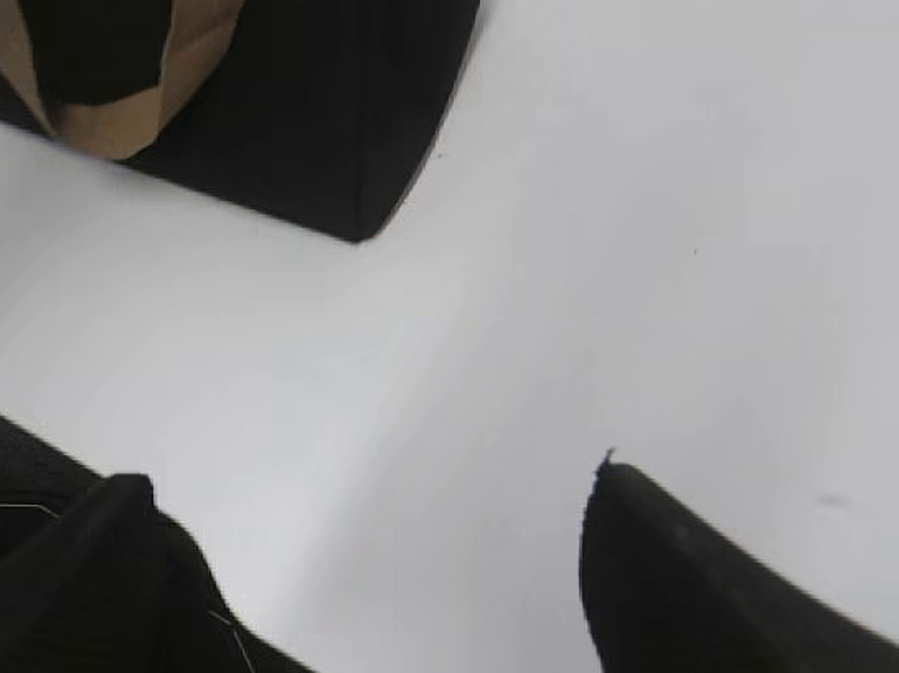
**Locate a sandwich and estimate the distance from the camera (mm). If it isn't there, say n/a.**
n/a

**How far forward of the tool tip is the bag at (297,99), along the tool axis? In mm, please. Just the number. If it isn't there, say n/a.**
228

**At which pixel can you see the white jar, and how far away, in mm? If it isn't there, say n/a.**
n/a

